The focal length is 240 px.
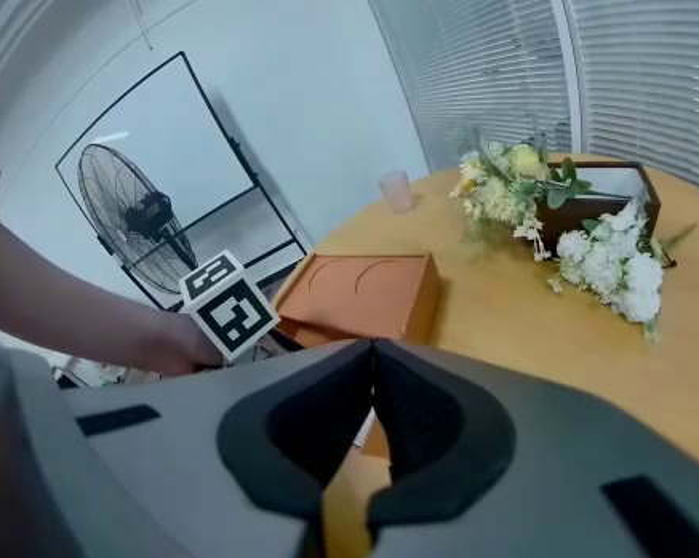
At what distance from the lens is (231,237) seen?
182.3 centimetres

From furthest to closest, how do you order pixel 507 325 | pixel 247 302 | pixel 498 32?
pixel 498 32
pixel 507 325
pixel 247 302

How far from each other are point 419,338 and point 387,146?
1639 mm

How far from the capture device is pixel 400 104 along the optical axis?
1.344 meters

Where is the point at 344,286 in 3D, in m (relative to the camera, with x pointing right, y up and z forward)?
(-0.008, -0.013, 0.398)

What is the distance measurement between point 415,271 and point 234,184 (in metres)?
1.459

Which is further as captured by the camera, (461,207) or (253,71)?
(253,71)

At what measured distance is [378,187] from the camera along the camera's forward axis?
1780mm

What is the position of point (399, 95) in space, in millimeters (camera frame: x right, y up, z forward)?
(314, 1227, 1298)

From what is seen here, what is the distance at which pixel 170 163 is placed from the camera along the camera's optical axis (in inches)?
48.60

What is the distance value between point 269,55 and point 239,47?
22.0 centimetres

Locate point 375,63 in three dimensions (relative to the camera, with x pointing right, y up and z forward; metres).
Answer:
(0.134, 1.401, 1.182)

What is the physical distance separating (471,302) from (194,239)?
203.7 cm

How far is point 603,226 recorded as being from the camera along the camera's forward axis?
0.212 meters

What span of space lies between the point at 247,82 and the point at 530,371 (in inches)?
75.25

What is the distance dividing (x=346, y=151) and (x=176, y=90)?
1172 mm

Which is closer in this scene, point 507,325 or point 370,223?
point 507,325

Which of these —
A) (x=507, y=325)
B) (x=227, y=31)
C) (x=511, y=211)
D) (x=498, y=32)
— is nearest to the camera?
(x=511, y=211)

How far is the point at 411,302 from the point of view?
1.022 ft

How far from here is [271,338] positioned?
284 mm

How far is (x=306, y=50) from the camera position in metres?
1.112

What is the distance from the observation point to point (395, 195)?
0.582m
